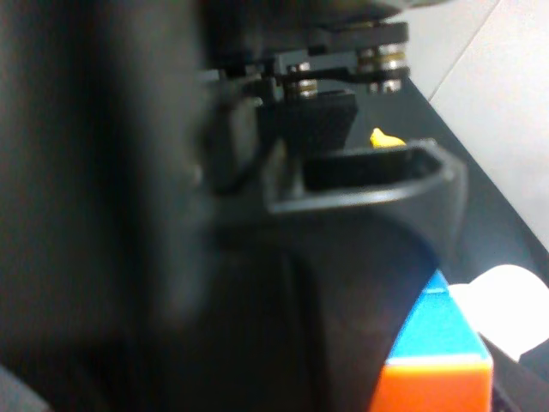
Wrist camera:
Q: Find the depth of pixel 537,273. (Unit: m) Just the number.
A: 0.458
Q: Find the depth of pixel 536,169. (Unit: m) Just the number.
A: 0.466
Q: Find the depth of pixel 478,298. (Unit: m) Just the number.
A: 0.251
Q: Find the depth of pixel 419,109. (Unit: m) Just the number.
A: 0.541
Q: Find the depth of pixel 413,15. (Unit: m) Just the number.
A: 0.539
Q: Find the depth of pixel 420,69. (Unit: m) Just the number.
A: 0.551
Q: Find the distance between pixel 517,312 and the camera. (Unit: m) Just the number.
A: 0.242
